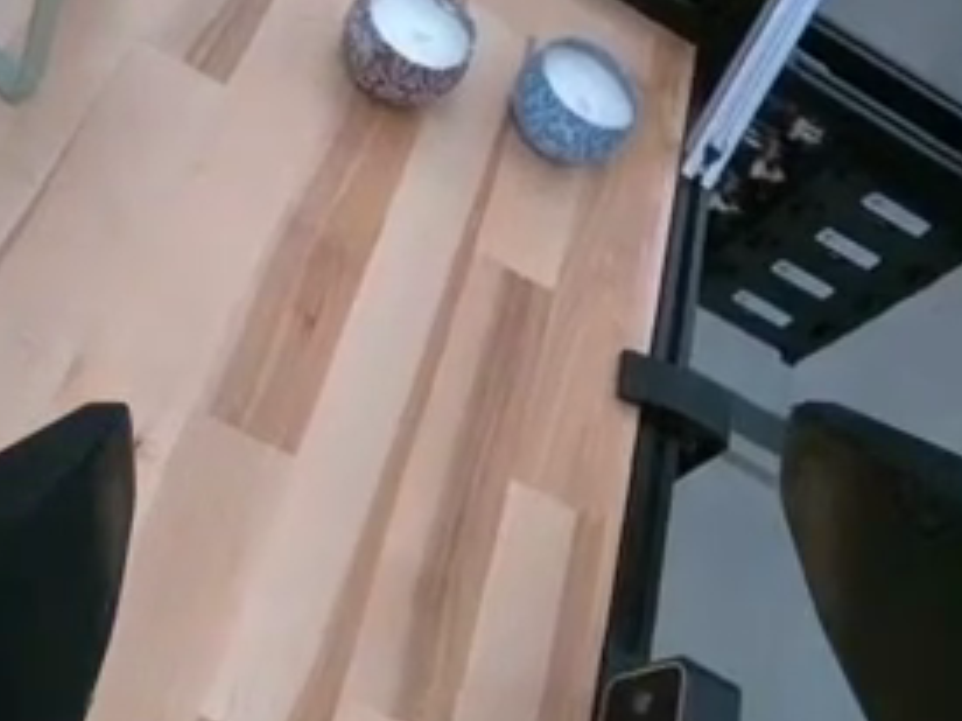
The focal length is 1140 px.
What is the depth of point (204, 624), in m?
0.435
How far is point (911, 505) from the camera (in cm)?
8.6
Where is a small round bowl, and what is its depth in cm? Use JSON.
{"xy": [407, 29], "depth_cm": 58.8}
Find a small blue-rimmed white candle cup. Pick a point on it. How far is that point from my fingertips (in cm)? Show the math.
Where the fingertips would meet: at (470, 471), depth ≈ 11.0 cm
Small blue-rimmed white candle cup: at (571, 92), depth ≈ 62.4 cm
Forward = object depth - fingertip depth = 62.4 - 11.0 = 51.4 cm
Right of the fingertips ≈ 10.4 cm
Down from the fingertips ≈ -11.8 cm
Total distance = sqrt(forward^2 + right^2 + down^2) = sqrt(51.4^2 + 10.4^2 + (-11.8)^2) = 53.8 cm
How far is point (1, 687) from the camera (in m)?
0.077
